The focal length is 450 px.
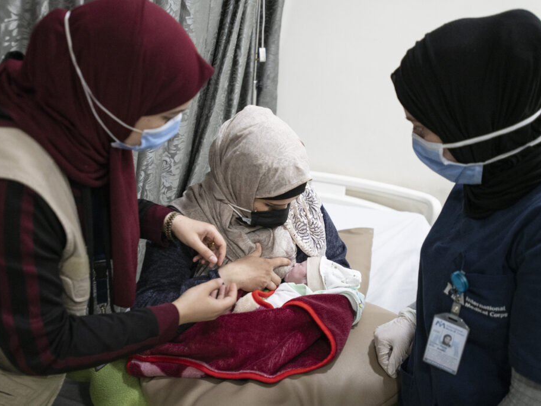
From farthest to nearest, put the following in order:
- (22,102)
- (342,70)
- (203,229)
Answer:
(342,70)
(203,229)
(22,102)

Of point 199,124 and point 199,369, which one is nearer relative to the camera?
point 199,369

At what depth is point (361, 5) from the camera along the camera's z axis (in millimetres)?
2906

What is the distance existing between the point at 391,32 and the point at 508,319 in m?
2.36

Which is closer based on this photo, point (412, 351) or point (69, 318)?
point (69, 318)

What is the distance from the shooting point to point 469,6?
279 cm

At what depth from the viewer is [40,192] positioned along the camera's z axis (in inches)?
33.4

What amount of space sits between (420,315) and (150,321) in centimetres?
74

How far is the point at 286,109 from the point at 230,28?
1051 millimetres

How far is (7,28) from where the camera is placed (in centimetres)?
128

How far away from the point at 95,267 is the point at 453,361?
928 millimetres

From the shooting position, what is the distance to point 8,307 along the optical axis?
33.9 inches

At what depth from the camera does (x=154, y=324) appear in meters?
1.02

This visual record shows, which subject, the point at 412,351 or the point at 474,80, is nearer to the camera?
the point at 474,80

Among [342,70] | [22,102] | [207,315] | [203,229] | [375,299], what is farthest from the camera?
[342,70]

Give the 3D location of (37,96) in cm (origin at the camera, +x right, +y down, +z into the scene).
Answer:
(-47, -21, 91)

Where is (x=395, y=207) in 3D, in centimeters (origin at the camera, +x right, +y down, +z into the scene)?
(92, 3, 328)

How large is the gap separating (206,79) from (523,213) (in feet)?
2.57

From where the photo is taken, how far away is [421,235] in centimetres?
253

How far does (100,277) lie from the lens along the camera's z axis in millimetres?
1186

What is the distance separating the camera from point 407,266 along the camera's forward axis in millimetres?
2271

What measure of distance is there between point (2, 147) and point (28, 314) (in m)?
0.32

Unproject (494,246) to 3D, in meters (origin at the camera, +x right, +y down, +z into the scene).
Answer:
(0.52, 0.10, 1.04)
